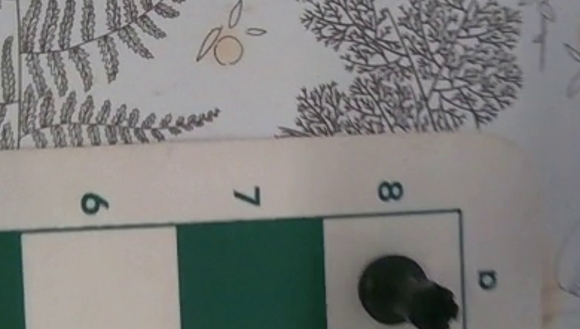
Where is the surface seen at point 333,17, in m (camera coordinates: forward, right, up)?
(0.166, 0.011, 0.038)

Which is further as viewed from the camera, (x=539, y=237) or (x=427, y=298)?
(x=539, y=237)

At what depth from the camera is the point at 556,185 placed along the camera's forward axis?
17.9 cm

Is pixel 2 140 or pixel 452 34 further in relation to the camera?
pixel 452 34

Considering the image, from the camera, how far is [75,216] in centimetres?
15.0

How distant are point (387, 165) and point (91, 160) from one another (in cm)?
7.5

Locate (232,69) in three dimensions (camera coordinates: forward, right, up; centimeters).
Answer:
(16.0, -1.5, 2.4)

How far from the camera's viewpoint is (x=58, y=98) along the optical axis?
0.151 m

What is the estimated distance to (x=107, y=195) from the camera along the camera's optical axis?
152mm

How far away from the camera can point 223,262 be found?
15.8 cm

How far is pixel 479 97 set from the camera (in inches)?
6.87

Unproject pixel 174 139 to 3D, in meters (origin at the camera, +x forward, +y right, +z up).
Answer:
(0.157, -0.029, 0.006)

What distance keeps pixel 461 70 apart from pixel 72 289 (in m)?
0.114

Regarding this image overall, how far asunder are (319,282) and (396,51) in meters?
0.063

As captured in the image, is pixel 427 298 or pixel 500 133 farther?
pixel 500 133

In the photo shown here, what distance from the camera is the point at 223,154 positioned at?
0.520 ft

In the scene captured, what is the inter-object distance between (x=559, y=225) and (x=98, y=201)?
122 mm

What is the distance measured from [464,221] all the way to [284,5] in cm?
7.3

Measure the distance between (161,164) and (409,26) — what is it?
74 millimetres

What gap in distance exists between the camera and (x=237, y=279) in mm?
159

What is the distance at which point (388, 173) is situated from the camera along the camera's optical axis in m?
0.168
